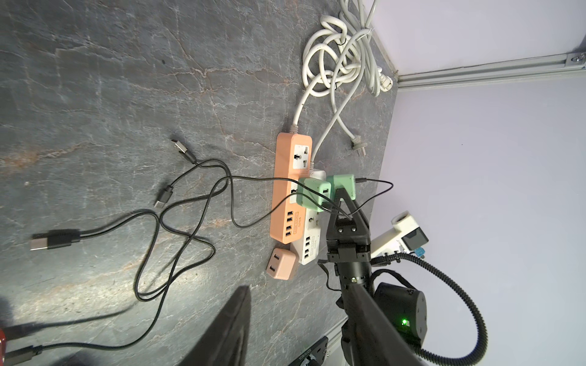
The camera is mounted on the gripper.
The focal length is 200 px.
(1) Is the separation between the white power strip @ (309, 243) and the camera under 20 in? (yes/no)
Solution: Yes.
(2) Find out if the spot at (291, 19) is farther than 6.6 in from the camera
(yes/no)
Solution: Yes.
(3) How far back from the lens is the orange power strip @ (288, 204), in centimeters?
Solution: Around 31.1 cm.
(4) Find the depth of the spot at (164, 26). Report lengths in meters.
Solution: Around 0.189 m.
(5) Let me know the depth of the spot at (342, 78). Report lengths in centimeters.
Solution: Around 38.1 cm.
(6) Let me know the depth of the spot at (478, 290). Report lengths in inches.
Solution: Around 21.3 in.
